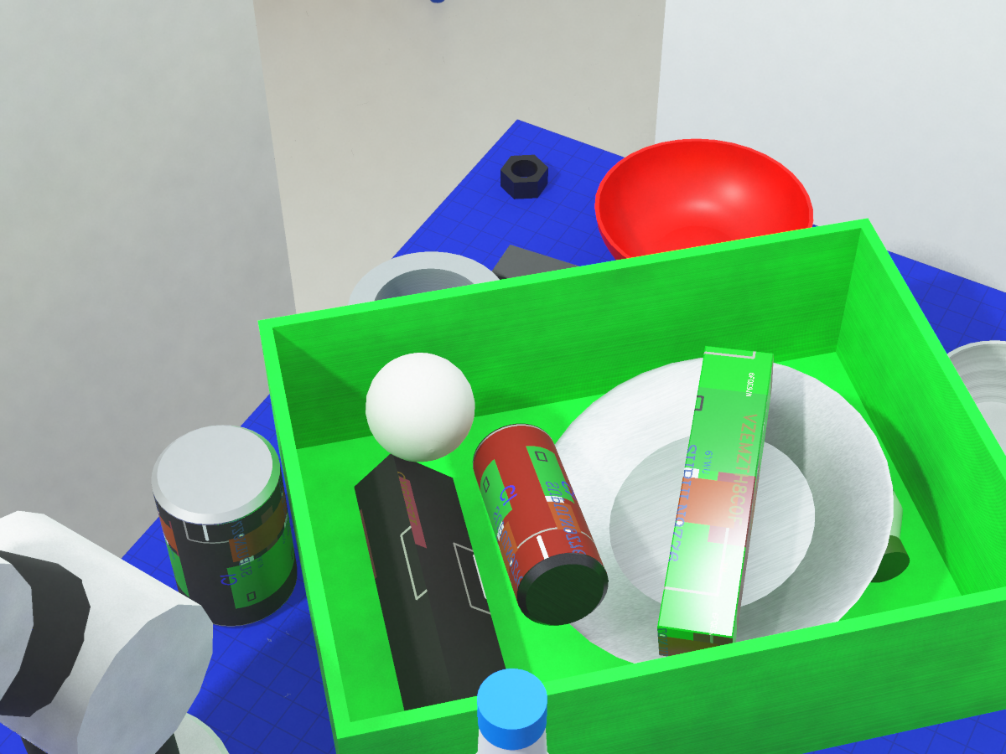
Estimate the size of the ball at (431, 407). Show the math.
Real span ≈ 6.5 cm
Opposite edges: (365, 407), (474, 407)
Span in the image = 474 − 365 = 109 px
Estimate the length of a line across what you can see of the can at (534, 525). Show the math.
Real span ≈ 5.1 cm
Opposite edges: (496, 538), (580, 510)
Span in the image = √((580 − 496)² + (538 − 510)²) = 89 px
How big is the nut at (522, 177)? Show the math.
Real span ≈ 3.6 cm
Opposite edges: (500, 177), (547, 177)
Span in the image = 547 − 500 = 47 px
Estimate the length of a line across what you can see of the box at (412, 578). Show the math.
Real span ≈ 6.3 cm
Opposite edges: (376, 587), (476, 565)
Span in the image = √((476 − 376)² + (587 − 565)²) = 102 px
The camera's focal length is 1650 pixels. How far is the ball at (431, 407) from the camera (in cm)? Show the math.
Depth = focal length × real span ÷ span in the image = 1650 × 6.5 ÷ 109 = 98.4 cm
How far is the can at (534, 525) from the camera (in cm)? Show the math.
Depth = focal length × real span ÷ span in the image = 1650 × 5.1 ÷ 89 = 94.6 cm
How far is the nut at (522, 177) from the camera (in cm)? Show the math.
Depth = focal length × real span ÷ span in the image = 1650 × 3.6 ÷ 47 = 126.4 cm
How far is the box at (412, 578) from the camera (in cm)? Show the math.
Depth = focal length × real span ÷ span in the image = 1650 × 6.3 ÷ 102 = 101.9 cm
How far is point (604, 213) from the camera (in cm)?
120.8
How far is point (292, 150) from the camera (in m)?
2.661
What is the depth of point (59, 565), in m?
0.756
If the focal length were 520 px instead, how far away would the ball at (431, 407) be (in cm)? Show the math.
Depth = focal length × real span ÷ span in the image = 520 × 6.5 ÷ 109 = 31.0 cm
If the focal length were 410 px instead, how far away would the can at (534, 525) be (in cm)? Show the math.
Depth = focal length × real span ÷ span in the image = 410 × 5.1 ÷ 89 = 23.5 cm
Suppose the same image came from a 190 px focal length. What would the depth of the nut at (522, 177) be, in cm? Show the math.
Depth = focal length × real span ÷ span in the image = 190 × 3.6 ÷ 47 = 14.6 cm
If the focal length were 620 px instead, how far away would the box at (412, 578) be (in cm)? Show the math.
Depth = focal length × real span ÷ span in the image = 620 × 6.3 ÷ 102 = 38.3 cm
